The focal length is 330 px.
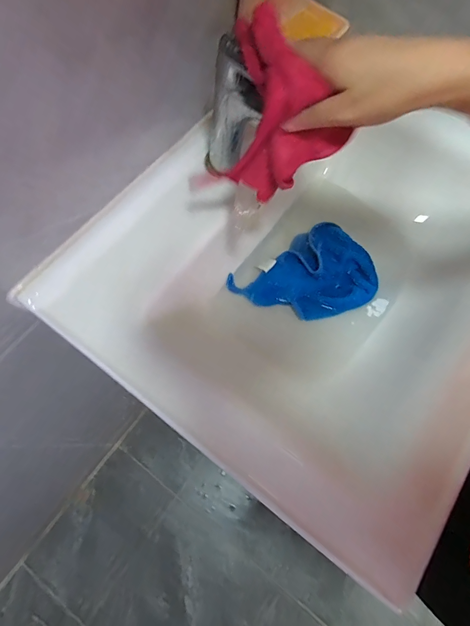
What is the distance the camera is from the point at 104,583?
0.958 metres

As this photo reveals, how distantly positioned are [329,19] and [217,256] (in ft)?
1.106

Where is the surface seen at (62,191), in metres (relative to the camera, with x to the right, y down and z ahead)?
(-0.172, -0.122, 0.334)

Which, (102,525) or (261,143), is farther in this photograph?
(102,525)

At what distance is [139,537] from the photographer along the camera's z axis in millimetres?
1013

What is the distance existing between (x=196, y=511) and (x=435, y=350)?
0.903 m

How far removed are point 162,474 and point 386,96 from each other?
3.669 feet

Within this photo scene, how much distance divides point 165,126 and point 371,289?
0.365m

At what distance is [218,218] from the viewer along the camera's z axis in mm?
482

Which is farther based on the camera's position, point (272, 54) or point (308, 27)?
point (308, 27)

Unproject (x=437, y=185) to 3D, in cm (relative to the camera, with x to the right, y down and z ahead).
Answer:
(31.5, -19.9, 52.0)

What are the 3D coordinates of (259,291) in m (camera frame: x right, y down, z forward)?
(0.037, -0.033, 0.510)

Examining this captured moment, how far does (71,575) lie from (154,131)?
1.178 metres

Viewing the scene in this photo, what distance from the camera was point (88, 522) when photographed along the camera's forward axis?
1.009 m

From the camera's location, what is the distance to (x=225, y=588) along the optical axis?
0.971m

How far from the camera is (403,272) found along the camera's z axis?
49.7 cm

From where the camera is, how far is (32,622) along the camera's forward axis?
909 millimetres

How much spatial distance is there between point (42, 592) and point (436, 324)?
1.222m

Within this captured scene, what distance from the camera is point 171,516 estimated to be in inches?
40.60

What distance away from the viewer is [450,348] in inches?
17.75

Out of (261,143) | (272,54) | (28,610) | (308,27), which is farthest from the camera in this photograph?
(28,610)

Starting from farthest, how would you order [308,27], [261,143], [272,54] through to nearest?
[308,27]
[261,143]
[272,54]

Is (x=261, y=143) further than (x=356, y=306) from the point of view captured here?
No
